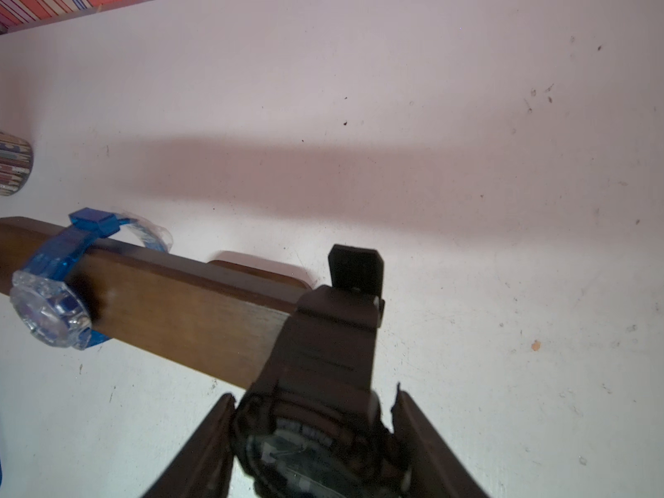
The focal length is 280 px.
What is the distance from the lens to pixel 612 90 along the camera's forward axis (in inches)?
9.74

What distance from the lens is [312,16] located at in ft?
1.060

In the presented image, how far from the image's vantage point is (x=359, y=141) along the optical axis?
28.8 cm

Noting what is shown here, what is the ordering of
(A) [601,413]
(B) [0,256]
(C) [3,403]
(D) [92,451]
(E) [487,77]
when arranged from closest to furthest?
(B) [0,256], (A) [601,413], (E) [487,77], (D) [92,451], (C) [3,403]

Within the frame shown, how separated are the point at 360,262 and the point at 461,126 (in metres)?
0.223

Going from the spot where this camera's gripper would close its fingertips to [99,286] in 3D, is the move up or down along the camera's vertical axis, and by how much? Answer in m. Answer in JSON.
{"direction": "up", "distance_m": 0.033}

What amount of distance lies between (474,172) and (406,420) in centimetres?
23.6

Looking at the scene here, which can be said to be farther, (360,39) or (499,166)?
(360,39)

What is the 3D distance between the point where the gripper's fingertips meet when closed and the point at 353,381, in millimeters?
26

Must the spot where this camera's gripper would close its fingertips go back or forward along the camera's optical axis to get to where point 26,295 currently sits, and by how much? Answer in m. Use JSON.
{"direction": "forward", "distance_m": 0.031}

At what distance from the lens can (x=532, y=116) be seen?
10.14 inches

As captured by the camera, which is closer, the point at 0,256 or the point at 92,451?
the point at 0,256

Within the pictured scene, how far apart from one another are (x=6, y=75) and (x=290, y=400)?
0.714m

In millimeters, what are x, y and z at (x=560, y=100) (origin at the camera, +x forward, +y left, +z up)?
(255, -199, 121)

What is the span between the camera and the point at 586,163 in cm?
24.3

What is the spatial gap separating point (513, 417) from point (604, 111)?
0.811 feet

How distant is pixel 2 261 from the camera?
0.513 ft

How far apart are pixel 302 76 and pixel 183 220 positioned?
20.6 centimetres

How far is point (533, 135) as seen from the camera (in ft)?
0.836

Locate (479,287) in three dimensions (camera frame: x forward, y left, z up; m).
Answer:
(0.245, -0.125, -0.031)

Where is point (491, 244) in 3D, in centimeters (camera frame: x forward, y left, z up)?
(24.9, -13.7, 0.4)

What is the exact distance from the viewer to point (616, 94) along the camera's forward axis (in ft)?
0.809

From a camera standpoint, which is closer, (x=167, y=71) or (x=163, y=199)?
(x=163, y=199)

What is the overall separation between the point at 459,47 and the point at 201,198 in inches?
12.13

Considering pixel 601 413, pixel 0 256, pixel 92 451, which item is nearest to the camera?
pixel 0 256

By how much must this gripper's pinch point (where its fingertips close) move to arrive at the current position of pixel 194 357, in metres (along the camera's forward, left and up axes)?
(0.032, 0.060, 0.003)

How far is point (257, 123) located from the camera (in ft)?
1.040
